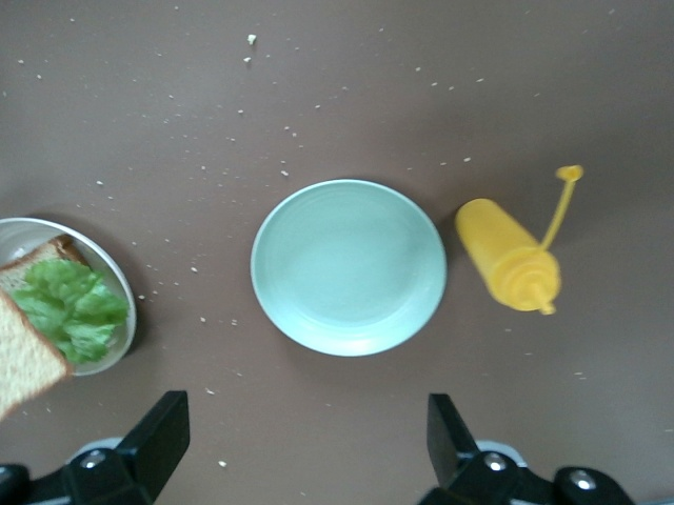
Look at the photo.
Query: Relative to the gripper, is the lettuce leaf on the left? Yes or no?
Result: yes
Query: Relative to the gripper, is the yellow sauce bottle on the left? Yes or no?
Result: no
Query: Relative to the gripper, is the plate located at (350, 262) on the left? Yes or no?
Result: no
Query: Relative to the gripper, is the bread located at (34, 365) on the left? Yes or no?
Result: yes
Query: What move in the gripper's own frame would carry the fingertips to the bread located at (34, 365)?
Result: left: 0.238 m, down: 0.051 m, forward: 0.164 m
